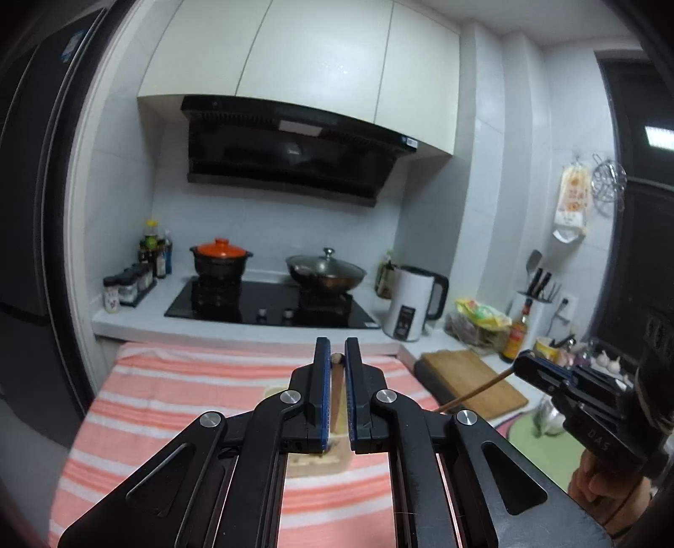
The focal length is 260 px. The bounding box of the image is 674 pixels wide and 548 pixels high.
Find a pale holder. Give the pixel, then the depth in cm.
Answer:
(320, 464), 36.1 cm

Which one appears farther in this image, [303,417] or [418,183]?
[418,183]

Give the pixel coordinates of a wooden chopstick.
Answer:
[337,396]

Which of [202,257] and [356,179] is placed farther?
[356,179]

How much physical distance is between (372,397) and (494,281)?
106.6 centimetres

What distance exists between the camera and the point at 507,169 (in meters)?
0.846

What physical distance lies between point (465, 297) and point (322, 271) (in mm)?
612

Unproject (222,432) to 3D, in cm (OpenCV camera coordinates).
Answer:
(-3.7, 5.0, 6.8)

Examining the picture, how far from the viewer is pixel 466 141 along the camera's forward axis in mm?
853

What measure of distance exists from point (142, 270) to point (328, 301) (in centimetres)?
74.3

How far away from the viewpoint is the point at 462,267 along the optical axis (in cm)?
95.8

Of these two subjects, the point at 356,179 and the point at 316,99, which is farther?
the point at 356,179

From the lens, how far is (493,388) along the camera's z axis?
578 mm

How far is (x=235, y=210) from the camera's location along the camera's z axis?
112.0cm

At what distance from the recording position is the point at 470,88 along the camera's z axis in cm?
78.0

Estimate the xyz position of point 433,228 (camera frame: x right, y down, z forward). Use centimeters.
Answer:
(43.4, -22.1, 106.8)

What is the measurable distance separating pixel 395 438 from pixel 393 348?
2.670 feet

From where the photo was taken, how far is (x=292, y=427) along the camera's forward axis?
79mm

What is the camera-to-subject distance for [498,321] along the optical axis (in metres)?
0.781
